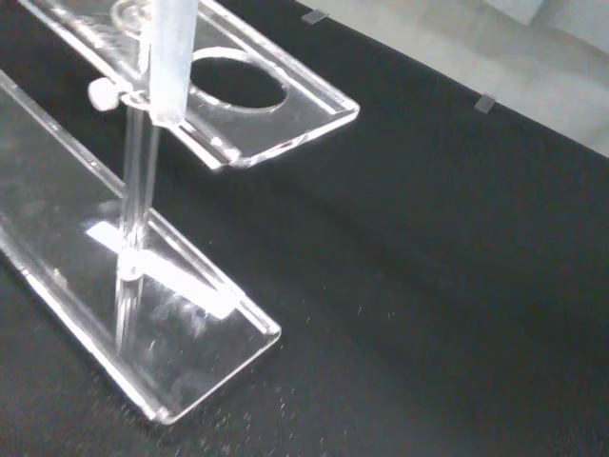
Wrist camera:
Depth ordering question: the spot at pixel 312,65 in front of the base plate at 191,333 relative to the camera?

no

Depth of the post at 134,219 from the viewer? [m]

About 0.346 m.

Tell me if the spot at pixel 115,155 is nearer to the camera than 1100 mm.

yes

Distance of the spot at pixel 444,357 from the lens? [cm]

It's 41.3 cm away.

